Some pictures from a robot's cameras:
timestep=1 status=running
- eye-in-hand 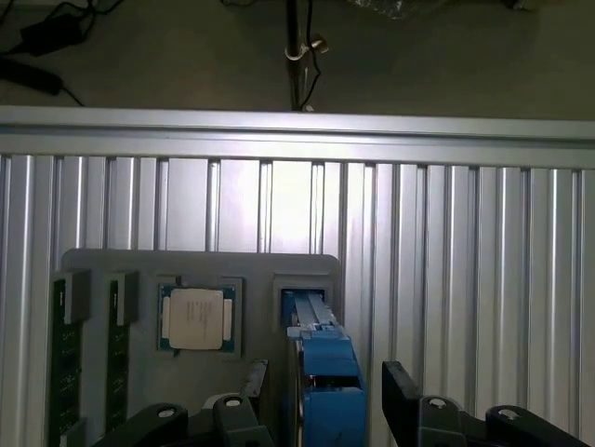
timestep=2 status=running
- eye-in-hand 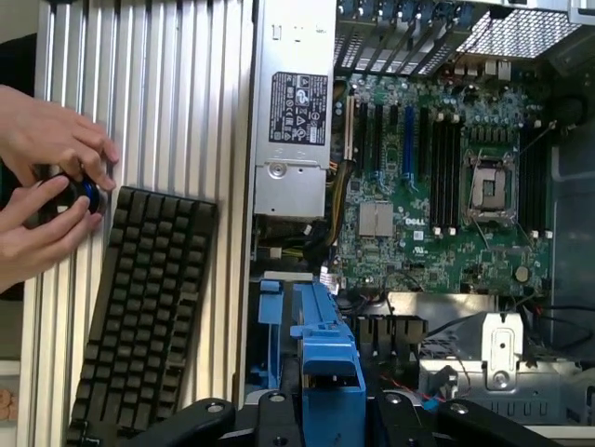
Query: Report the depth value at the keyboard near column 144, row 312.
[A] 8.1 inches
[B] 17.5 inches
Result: B
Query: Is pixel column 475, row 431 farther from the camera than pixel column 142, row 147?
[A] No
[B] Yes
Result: A
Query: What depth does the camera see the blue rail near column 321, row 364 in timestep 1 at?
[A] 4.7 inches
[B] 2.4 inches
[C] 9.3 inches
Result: A
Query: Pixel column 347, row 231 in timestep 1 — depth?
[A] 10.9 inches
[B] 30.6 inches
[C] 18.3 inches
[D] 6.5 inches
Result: A
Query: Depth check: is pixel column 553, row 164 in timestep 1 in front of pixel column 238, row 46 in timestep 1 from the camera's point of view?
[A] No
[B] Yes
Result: B
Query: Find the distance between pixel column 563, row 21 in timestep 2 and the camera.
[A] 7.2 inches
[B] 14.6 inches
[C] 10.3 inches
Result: B
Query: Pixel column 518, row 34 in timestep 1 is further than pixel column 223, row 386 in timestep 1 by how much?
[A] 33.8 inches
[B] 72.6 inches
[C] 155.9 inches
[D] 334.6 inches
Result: A
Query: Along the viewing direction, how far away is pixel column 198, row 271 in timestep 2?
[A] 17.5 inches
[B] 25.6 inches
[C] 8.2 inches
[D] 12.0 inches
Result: A
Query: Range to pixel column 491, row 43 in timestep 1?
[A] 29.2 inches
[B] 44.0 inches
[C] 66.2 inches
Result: B
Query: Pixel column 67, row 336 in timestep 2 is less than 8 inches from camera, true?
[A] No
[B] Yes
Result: A
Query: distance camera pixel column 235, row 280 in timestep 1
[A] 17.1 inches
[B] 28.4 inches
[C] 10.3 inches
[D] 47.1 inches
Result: C
